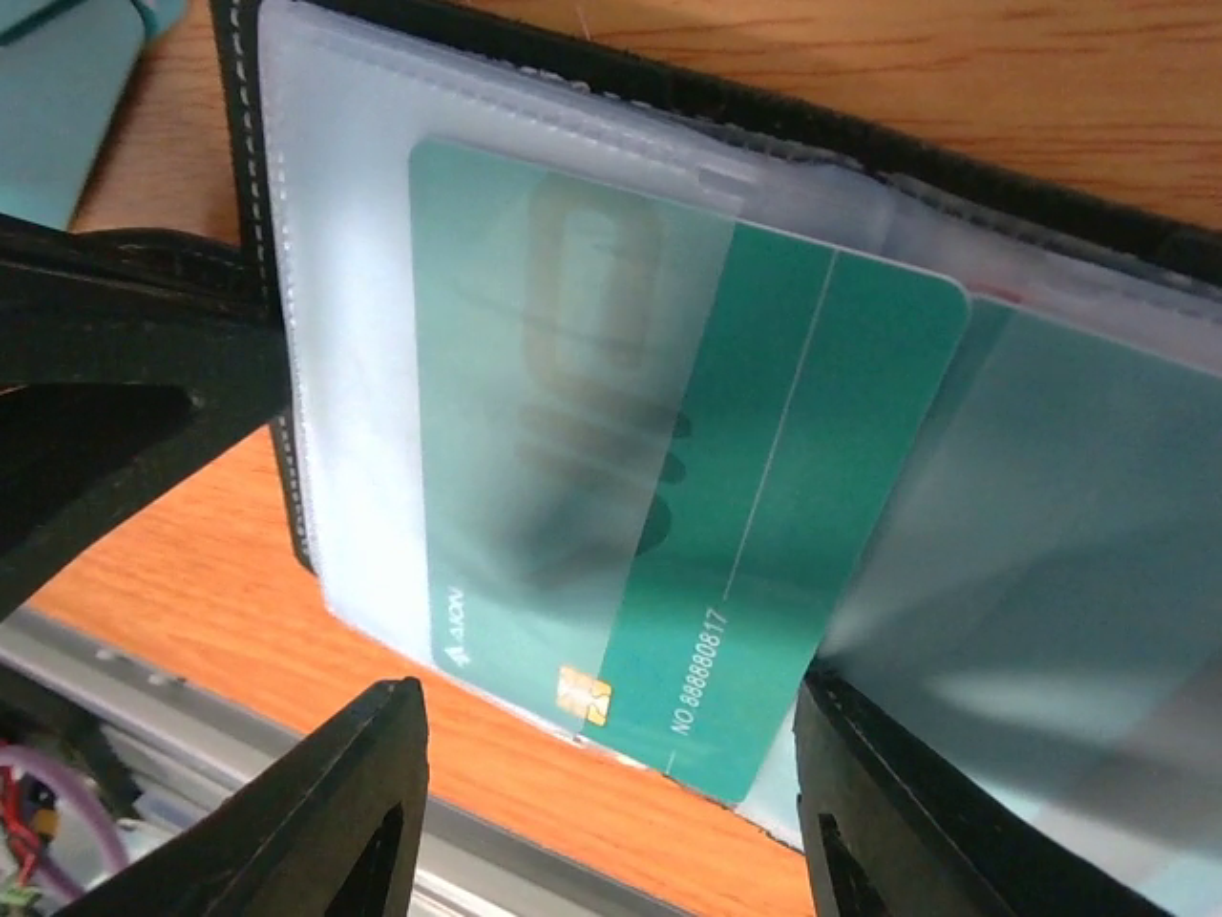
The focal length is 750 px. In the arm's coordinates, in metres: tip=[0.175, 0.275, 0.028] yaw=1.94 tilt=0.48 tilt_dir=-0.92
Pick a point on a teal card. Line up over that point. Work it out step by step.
Teal card: at (764, 440)
Spot straight below the gripper: (639, 671)
Gap right in the picture: about 0.013 m
Gap up in the picture: about 0.041 m
Picture right, in the arm's axes = (cos(yaw), sin(yaw)) = (cos(1.94), sin(1.94)) = (-0.361, 0.933)
Picture up, in the arm's axes = (-sin(yaw), cos(yaw)) = (-0.933, -0.361)
Move = gap right * picture right + gap up * picture up = 0.013 * (-0.361, 0.933) + 0.041 * (-0.933, -0.361) = (-0.043, -0.003) m
Target = tip + move = (0.175, 0.275) + (-0.043, -0.003) = (0.132, 0.272) m
Length of the move = sqrt((-0.043)^2 + (-0.003)^2) = 0.043 m
Already lined up (within 0.02 m)? 0.043 >= 0.02, so no
